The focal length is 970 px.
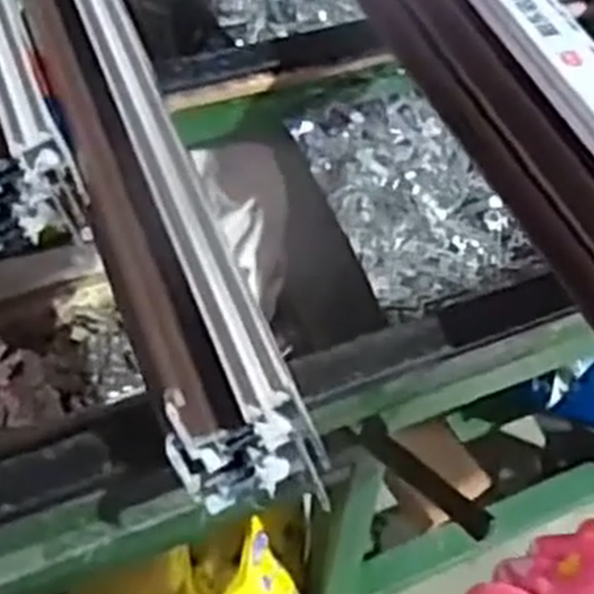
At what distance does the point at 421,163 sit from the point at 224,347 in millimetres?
488

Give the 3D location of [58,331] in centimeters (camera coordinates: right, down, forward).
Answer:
(-20.7, 3.0, 86.3)

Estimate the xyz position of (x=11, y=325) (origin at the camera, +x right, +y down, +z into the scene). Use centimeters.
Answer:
(-24.2, 2.3, 84.4)

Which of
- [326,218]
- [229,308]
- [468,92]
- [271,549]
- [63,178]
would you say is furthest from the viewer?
[271,549]

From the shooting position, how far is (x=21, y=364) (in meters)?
0.845

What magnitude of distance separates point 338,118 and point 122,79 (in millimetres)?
354

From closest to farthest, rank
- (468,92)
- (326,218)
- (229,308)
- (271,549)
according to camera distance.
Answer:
1. (229,308)
2. (468,92)
3. (326,218)
4. (271,549)

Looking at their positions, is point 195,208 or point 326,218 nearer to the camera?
point 195,208

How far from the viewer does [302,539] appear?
3.694ft

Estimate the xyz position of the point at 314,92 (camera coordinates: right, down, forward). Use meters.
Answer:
(0.017, -0.198, 0.929)

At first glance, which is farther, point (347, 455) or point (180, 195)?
point (347, 455)

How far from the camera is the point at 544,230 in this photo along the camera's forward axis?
748mm

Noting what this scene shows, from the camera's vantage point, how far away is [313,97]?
93.1cm

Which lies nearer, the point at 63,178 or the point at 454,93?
the point at 63,178

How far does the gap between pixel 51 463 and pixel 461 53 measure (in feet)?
1.518

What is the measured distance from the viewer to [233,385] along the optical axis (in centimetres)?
62.4

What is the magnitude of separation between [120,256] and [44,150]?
105mm

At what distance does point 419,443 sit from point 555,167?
2.304 ft

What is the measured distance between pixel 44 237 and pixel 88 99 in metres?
0.116

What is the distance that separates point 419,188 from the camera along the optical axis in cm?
100.2

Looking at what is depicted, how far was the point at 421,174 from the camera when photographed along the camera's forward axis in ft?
3.396

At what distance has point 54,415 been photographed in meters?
0.823

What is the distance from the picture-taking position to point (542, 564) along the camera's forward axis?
0.367 m
